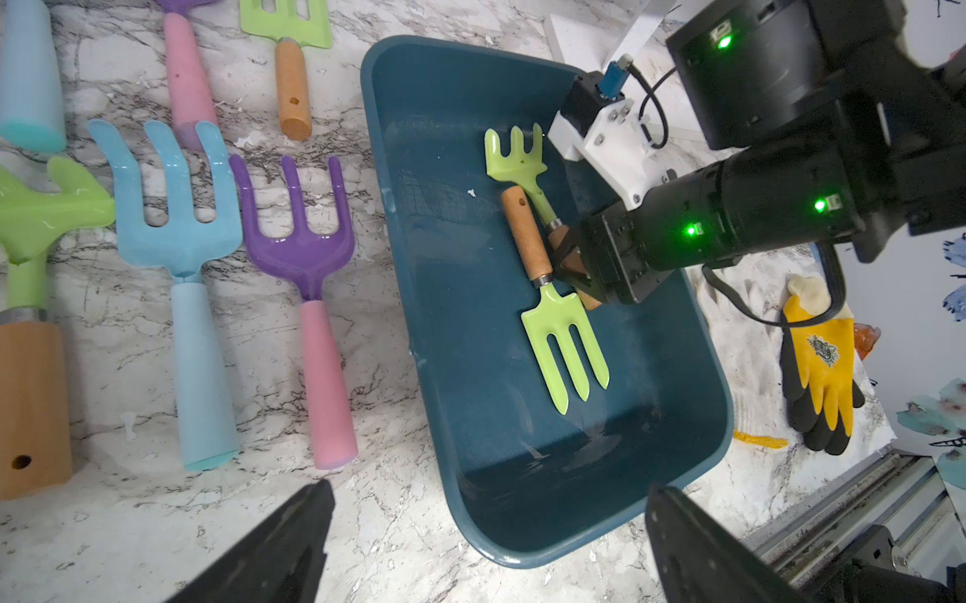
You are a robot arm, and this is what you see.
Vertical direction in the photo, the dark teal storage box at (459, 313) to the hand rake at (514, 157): up.
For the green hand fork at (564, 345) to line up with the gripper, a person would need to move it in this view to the left.
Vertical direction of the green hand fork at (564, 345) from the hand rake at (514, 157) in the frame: down
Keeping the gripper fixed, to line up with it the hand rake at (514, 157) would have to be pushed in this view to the left.
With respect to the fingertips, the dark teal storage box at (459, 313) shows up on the left side of the frame.
